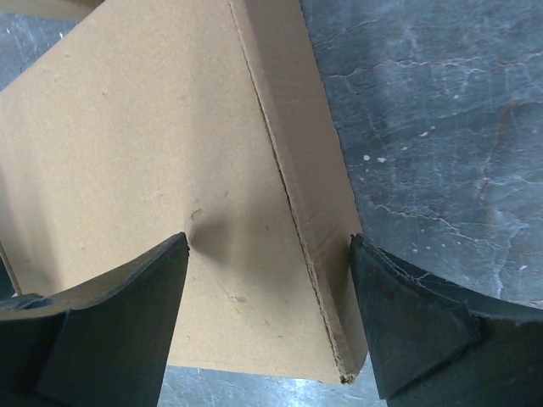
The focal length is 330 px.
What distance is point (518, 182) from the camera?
0.458ft

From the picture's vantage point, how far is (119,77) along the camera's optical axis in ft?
0.482

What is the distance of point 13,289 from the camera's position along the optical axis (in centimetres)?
26.5

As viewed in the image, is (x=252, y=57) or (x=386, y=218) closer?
(x=252, y=57)

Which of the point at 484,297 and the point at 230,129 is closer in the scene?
the point at 484,297

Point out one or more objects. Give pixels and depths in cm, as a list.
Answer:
- box (153, 170): 14.9 cm

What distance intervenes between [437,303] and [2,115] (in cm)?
26.1

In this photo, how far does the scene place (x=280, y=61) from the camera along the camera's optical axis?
12.4cm

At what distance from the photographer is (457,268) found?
16.0 cm

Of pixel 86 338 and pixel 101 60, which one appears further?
pixel 101 60

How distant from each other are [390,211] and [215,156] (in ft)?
0.307

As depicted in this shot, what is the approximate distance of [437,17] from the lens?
0.138m

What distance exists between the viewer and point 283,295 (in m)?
0.131

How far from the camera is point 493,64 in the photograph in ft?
0.438

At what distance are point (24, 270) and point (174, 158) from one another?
194 mm

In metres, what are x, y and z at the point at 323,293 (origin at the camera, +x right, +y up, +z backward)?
(0.019, -0.033, -0.123)

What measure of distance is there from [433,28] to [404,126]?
0.138 ft

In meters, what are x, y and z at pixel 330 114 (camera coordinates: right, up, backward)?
(0.029, 0.045, -0.165)
